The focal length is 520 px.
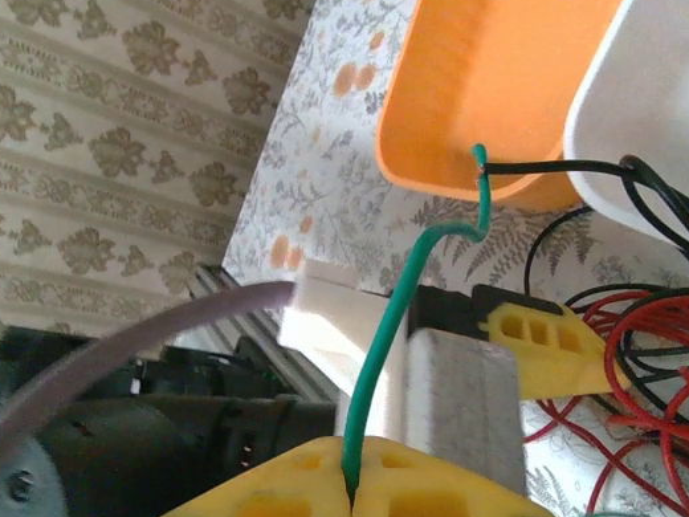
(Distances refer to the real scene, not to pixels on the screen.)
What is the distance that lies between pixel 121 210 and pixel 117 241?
0.046 meters

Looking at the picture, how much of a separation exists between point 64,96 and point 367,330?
634mm

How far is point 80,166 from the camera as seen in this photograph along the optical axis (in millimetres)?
665

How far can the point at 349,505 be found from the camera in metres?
0.068

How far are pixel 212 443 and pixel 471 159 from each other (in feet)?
0.933

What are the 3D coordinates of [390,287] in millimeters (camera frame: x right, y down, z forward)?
(38, 24, 430)

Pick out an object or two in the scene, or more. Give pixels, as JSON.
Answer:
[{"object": "green cable", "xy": [380, 346]}]

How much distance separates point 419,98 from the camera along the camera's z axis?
402mm

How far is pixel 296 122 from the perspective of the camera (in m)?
0.634

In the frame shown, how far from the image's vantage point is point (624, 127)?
0.258 metres

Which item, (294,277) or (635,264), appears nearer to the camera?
(635,264)

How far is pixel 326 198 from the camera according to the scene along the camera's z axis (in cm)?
53.9

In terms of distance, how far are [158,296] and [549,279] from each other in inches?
24.01

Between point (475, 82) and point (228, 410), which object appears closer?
point (228, 410)

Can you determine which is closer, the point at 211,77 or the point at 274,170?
the point at 274,170

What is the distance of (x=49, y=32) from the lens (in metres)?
0.605

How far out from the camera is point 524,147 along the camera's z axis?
34.9 cm

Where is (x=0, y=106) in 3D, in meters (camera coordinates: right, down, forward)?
(-0.403, -0.178, 0.603)
